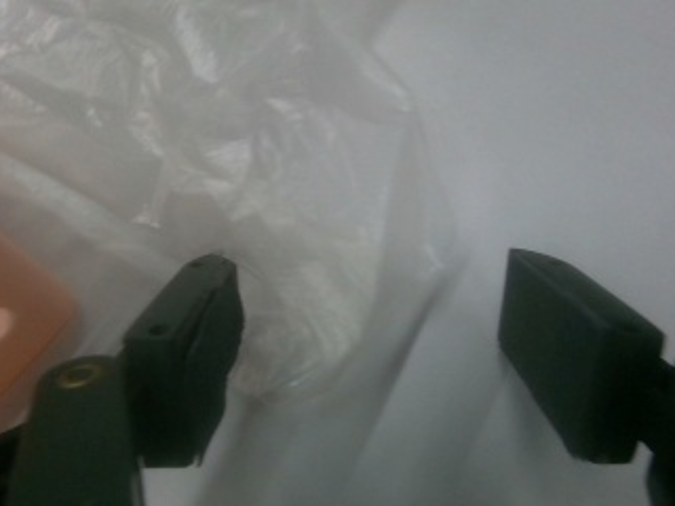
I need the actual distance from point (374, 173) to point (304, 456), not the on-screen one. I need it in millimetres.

79

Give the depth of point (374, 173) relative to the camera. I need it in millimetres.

136

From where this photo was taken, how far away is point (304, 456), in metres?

0.105

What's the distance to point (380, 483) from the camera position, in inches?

4.0

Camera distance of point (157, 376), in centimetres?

6.4

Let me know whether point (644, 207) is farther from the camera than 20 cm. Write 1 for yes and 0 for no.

0

